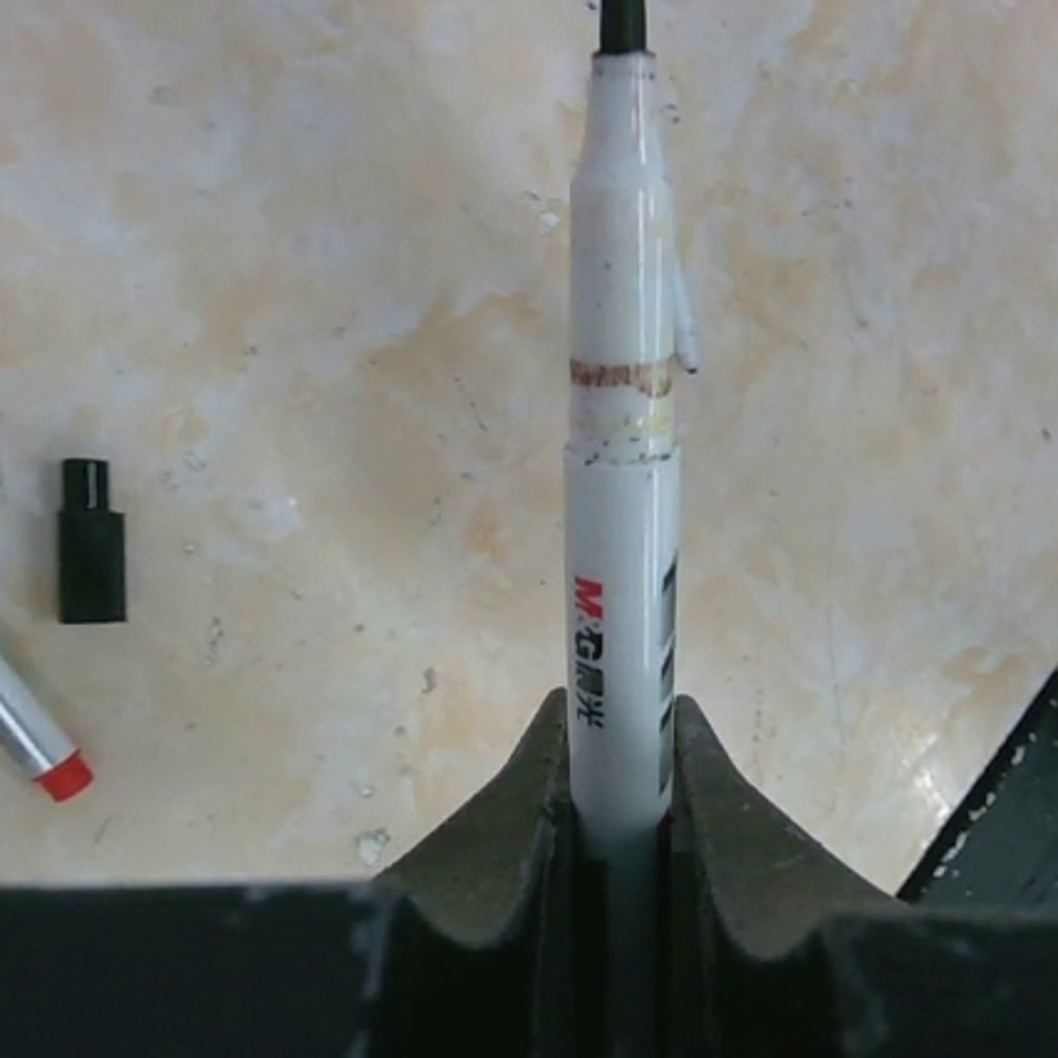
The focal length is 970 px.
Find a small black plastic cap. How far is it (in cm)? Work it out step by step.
Location: (90, 531)
Edge pixels: (91, 459), (91, 623)
Size in the image = 623 - 459 = 164 px
True size: about 3.3 cm
Depth = focal length * true size / size in the image = 970 * 3.3 / 164 = 19.5 cm
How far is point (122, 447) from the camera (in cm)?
20.5
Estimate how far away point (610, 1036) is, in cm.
10.1
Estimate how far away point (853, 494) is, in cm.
33.6
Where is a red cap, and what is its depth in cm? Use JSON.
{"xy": [68, 779], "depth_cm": 19.4}
